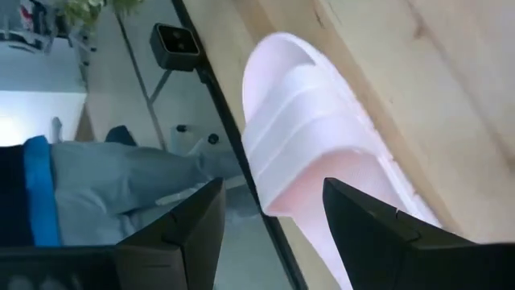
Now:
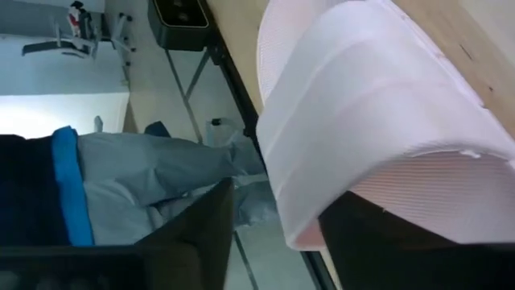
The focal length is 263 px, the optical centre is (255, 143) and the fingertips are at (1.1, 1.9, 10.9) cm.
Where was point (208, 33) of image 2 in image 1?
[199, 59]
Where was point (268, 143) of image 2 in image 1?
[251, 145]
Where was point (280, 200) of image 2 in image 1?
[261, 181]
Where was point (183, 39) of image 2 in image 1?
[179, 63]
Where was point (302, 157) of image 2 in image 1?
[275, 152]
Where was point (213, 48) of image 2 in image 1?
[201, 70]
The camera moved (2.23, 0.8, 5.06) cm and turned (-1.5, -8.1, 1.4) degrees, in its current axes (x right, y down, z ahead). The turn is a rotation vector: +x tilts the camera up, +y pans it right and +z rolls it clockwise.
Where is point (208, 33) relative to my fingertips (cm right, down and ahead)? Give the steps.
Same point in image 1: (199, 59)
Lens distortion: small
Corrected for the turn = (199, 59) rotated by (1.5, 8.1, -1.4) degrees = (235, 54)
Shift in x = 235 - 208 = 27 px
Pixels from centre = 235 - 255 = -20 px
Depth = (focal length * move right - pixels from centre * move ahead) / shift = (263 * 2.23 - (-20) * 5.06) / 27 = (586.49 - (-101.2)) / 27 = 687.69 / 27 = 25.5 cm
Right of the camera = (x - centre x) * depth / focal length = (208 - 255) * 25.5 / 263 = -4.6 cm
Down from the camera = (y - centre y) * depth / focal length = (33 - 143) * 25.5 / 263 = -10.7 cm
From the fingertips = (right, down, depth) - fingertips = (-4.6, -10.7, 25.5) - (1.1, 1.9, 10.9) = (-5.7, -12.6, 14.6) cm
Is that point where the fingertips would close? no
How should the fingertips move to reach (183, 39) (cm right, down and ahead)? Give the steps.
Same point in image 1: (179, 63)
Lens distortion: small
Corrected for the turn = (179, 63) rotated by (1.5, 8.1, -1.4) degrees = (216, 59)
Shift in x = 216 - 183 = 33 px
Pixels from centre = 216 - 255 = -39 px
Depth = (focal length * move right - pixels from centre * move ahead) / shift = (263 * 2.23 - (-39) * 5.06) / 33 = (586.49 - (-197.34)) / 33 = 783.83 / 33 = 23.8 cm
Right of the camera = (x - centre x) * depth / focal length = (183 - 255) * 23.8 / 263 = -6.5 cm
Down from the camera = (y - centre y) * depth / focal length = (39 - 143) * 23.8 / 263 = -9.4 cm
From the fingertips = (right, down, depth) - fingertips = (-6.5, -9.4, 23.8) - (1.1, 1.9, 10.9) = (-7.6, -11.3, 12.9) cm
Is that point where the fingertips would close? no
